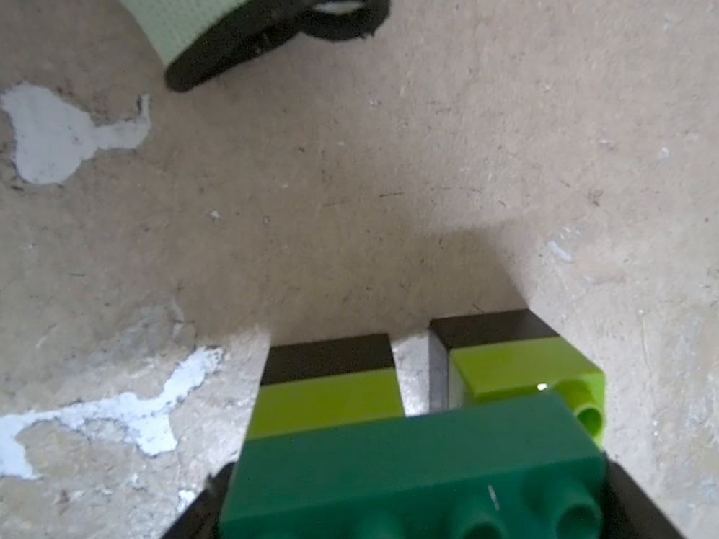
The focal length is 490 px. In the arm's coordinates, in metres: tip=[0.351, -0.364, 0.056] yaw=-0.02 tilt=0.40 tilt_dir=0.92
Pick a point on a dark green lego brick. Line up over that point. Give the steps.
Dark green lego brick: pixel (411, 535)
Going straight down, the gripper lands at: (427, 491)
Error right in the image ≈ -0.007 m
Error up in the image ≈ 0.005 m, after correcting for the viewing angle (in raw pixels, the point is below the landing spot)
Image right, in the arm's axes = (cos(yaw), sin(yaw)) = (cos(-0.02), sin(-0.02)) = (1.000, -0.020)
Image up, in the arm's axes = (-sin(yaw), cos(yaw)) = (0.020, 1.000)
Move = error right × image right + error up × image up = -0.007 × (1.000, -0.020) + 0.005 × (0.020, 1.000) = (-0.007, 0.005) m
Goal = tip + move = (0.351, -0.364) + (-0.007, 0.005) = (0.344, -0.359) m
Length of the move = √((-0.007)² + 0.005²) = 0.009 m
Lined up before the move (within 0.02 m)? 0.009 < 0.02, so yes
